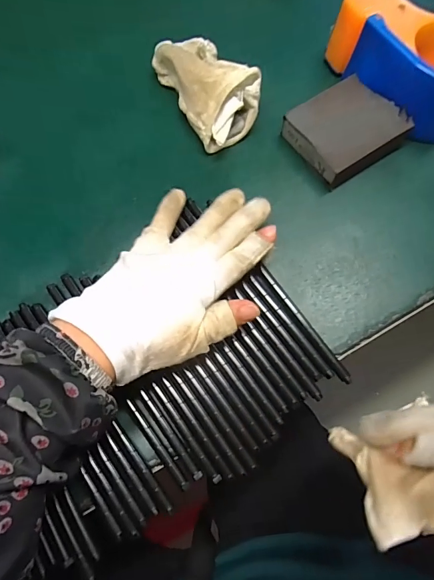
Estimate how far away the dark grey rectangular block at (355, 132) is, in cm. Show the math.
Edge pixels: (303, 158), (393, 102)
True span ~ 9.0 cm
Span in pixels = sqrt((393 - 303)**2 + (158 - 102)**2) = 106 px
Focal length ~ 390 px
Distance from the camera = focal length * true span / span in pixels = 390 * 9.0 / 106 = 33.1 cm
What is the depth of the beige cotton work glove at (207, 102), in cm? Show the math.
Edge pixels: (164, 40), (234, 144)
True span ~ 10.8 cm
Span in pixels = sqrt((234 - 164)**2 + (144 - 40)**2) = 125 px
Distance from the camera = focal length * true span / span in pixels = 390 * 10.8 / 125 = 33.7 cm
